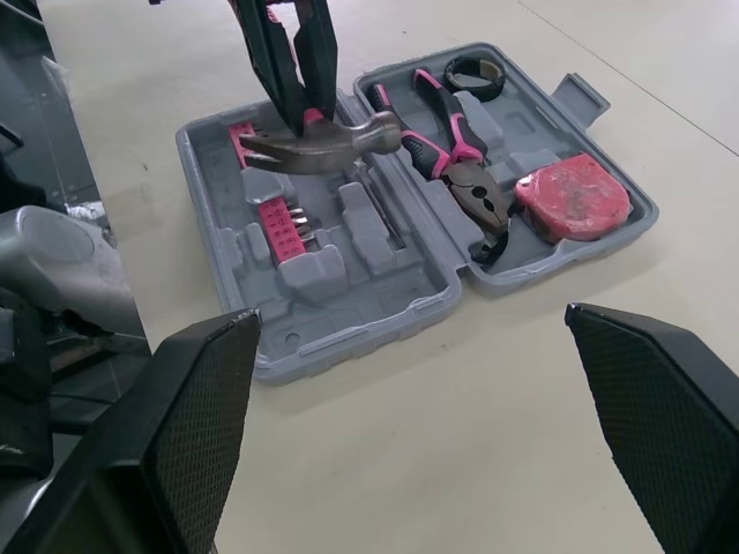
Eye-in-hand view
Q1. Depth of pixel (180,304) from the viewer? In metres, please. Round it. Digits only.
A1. 0.26

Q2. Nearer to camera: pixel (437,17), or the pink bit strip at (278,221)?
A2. pink bit strip at (278,221)

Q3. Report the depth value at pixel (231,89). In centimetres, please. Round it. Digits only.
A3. 37

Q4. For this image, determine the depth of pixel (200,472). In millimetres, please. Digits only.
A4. 68

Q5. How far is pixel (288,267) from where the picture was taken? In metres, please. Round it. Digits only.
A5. 0.25

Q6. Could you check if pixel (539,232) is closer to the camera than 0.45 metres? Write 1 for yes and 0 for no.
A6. 1

